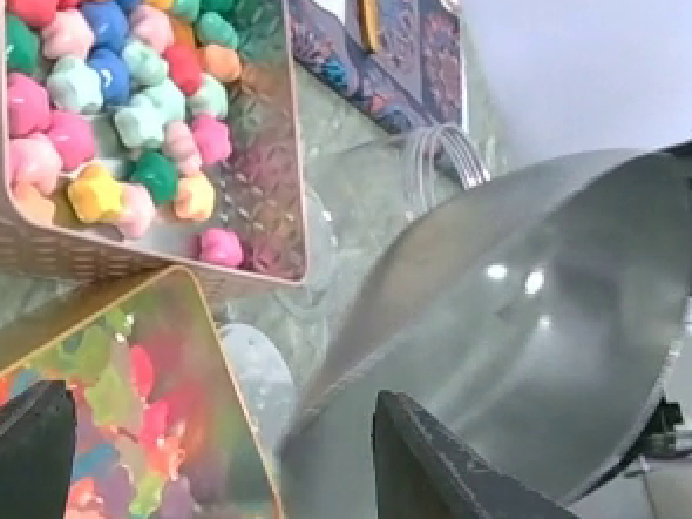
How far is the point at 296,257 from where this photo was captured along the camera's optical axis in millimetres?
414

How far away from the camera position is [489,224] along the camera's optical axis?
202 mm

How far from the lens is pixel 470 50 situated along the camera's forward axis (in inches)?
32.47

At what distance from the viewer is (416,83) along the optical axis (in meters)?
0.689

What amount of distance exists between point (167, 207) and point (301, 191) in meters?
0.061

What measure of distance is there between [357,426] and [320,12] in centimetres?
42.8

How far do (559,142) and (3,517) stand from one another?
84.3cm

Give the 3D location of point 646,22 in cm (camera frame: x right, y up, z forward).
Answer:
(25.7, 20.4, 82.5)

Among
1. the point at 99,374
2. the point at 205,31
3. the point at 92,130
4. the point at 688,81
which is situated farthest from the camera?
the point at 688,81

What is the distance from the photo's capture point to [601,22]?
0.837 meters

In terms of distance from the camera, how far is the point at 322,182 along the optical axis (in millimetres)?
506

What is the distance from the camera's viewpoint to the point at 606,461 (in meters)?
0.228

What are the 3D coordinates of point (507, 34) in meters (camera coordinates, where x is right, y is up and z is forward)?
(0.147, 0.206, 0.869)

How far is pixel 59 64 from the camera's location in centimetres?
34.9

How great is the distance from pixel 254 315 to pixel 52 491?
0.323 meters

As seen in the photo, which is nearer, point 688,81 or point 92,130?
point 92,130

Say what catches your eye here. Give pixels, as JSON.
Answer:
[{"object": "clear jar", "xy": [439, 158]}]

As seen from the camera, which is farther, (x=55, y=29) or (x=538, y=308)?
(x=55, y=29)
